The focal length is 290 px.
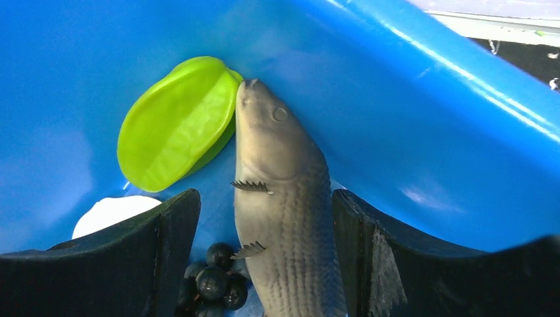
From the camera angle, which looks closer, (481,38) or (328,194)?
(328,194)

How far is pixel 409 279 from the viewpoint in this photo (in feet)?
0.211

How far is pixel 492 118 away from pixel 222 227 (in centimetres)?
16.3

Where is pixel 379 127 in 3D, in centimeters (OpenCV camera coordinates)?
(4.0, -1.4, 11.5)

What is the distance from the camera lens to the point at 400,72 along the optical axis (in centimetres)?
8.2

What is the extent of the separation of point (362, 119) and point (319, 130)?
4.3cm

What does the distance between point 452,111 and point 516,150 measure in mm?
20

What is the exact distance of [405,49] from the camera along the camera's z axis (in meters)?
0.077

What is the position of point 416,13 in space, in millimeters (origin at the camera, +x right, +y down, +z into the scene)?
(37, -40, 77)

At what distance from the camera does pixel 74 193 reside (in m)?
0.180

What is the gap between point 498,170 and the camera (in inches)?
3.53

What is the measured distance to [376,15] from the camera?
0.077 meters

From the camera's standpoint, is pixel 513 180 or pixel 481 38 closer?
pixel 513 180

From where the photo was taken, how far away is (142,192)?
0.200m

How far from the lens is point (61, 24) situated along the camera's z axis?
4.52 inches

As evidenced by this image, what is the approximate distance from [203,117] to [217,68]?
0.094 ft

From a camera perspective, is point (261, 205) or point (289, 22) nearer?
point (289, 22)

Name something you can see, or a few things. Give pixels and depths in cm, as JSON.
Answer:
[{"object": "green star fruit", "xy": [175, 122], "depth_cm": 16.2}, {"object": "blue bin", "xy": [429, 119], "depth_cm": 9.1}, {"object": "grey toy fish", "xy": [284, 191], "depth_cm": 15.4}]
